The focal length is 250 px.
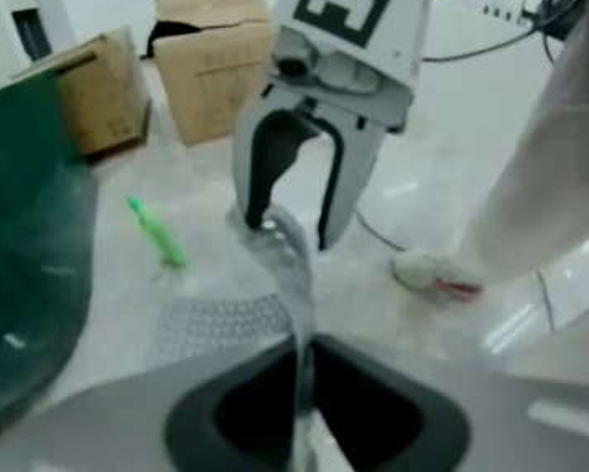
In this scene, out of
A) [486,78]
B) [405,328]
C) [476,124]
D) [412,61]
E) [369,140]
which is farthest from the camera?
[476,124]

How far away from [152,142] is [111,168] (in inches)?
9.14

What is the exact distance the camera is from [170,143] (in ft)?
3.432

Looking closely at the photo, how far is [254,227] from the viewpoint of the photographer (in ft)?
0.631

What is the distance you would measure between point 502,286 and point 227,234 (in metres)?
0.792

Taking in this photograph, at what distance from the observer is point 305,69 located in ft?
0.410

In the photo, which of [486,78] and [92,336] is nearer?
[92,336]

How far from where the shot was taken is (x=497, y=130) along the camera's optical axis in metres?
0.916

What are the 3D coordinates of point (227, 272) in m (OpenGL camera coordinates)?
(-0.174, -0.096, -0.640)

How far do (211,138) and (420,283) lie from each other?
0.991 m

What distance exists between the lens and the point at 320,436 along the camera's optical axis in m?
0.406

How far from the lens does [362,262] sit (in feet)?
2.090

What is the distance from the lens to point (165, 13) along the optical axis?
81.6 cm

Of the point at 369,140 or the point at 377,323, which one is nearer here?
the point at 369,140

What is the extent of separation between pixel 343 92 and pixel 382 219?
62.8 centimetres

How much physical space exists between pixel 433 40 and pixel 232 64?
1042 mm

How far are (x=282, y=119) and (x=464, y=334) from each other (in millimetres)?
613

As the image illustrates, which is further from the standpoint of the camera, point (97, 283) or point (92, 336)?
point (97, 283)

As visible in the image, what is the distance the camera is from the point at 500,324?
49.5 centimetres

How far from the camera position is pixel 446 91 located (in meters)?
1.051

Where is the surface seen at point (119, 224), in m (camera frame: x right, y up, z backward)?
(-0.604, 0.030, -0.763)

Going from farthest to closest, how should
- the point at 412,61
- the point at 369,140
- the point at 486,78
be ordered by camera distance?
the point at 486,78
the point at 369,140
the point at 412,61

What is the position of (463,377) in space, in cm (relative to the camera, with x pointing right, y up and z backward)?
(4.8, -4.2, -5.8)
